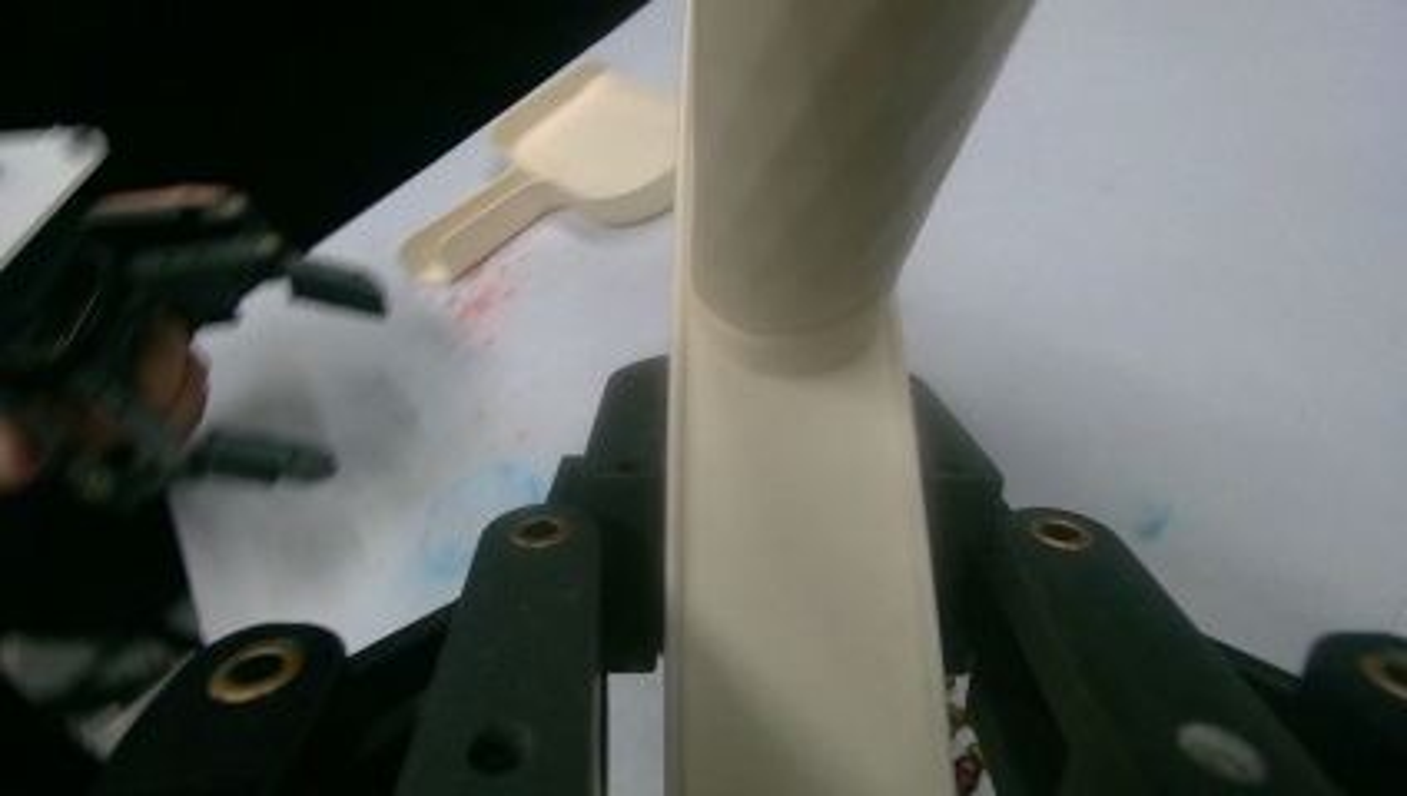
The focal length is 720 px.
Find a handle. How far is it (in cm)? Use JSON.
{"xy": [486, 223], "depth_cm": 36.9}
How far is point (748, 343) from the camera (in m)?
0.090
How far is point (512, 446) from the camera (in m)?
0.278
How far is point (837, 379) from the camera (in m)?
0.088
